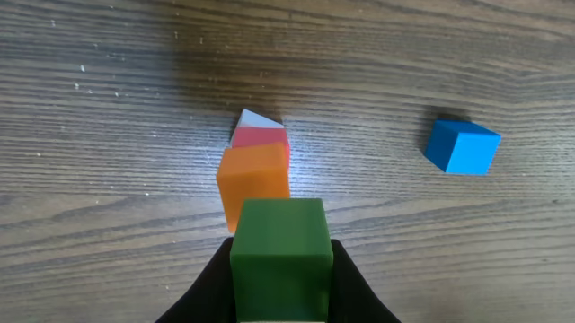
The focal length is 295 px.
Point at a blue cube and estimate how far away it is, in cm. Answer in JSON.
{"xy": [463, 147], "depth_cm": 16.6}
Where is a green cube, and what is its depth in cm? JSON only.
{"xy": [279, 241], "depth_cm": 8.0}
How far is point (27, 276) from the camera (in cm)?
21.2
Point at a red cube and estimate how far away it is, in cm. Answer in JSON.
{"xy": [263, 139], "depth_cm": 13.8}
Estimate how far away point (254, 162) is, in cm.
11.4
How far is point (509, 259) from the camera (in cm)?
24.3
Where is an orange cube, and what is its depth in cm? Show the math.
Position in the image: (254, 183)
Endpoints: (219, 191), (288, 183)
Size in the image = sqrt((288 - 219)^2 + (191 - 183)^2) = 69 px
Actual size: about 2.5 cm
Depth = focal length * actual size / size in the image = 295 * 2.5 / 69 = 10.7 cm
